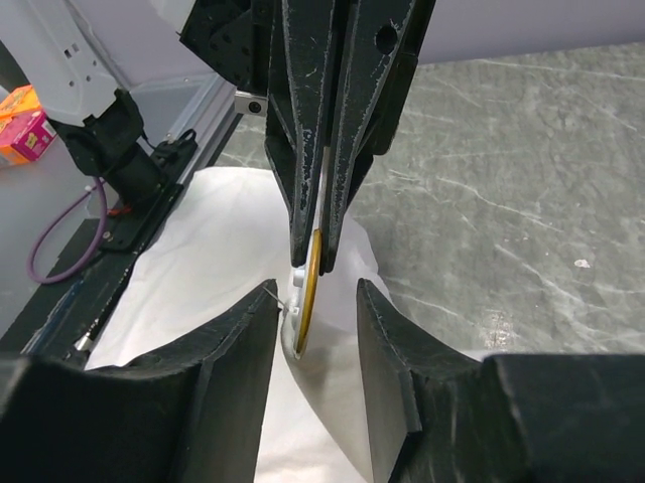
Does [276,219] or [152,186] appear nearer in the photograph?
[276,219]

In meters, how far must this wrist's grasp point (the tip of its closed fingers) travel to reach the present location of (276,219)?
0.30

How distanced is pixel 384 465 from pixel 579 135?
0.44 m

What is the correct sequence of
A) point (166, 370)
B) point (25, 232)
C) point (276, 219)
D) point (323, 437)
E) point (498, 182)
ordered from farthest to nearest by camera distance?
point (25, 232) → point (276, 219) → point (498, 182) → point (323, 437) → point (166, 370)

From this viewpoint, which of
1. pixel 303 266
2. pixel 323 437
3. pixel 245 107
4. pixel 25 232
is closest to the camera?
pixel 303 266

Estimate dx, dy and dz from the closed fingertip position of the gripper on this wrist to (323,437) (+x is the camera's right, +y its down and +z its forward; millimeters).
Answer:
(0, 128, 142)

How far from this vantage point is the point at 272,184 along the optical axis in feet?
1.58

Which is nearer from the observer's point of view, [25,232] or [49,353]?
[49,353]

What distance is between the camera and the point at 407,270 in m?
0.36

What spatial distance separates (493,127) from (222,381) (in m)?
0.45

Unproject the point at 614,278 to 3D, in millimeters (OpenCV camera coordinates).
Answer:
(225, 31, 310)

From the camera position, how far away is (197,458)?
0.219 ft

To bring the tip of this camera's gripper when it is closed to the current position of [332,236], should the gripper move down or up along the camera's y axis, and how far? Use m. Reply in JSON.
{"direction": "up", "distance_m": 0.019}

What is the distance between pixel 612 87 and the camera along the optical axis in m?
0.43

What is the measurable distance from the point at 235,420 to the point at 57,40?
422mm

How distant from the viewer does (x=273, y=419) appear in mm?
309

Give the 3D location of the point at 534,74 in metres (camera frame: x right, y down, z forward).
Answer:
(0.251, -0.202, 0.482)

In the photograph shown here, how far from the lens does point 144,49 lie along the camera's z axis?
0.72 meters

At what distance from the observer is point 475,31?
532 mm

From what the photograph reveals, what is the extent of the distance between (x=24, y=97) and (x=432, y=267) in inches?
34.64

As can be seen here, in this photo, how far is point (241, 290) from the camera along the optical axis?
39.6 cm

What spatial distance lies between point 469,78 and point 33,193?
680 mm

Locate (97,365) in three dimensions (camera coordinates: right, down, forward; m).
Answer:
(-0.232, 0.126, 0.391)

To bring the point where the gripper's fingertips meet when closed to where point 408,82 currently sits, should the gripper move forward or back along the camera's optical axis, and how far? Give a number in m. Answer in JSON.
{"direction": "forward", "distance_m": 0.022}

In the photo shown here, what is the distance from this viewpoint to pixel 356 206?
1.407 ft

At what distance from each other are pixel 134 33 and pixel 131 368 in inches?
31.54
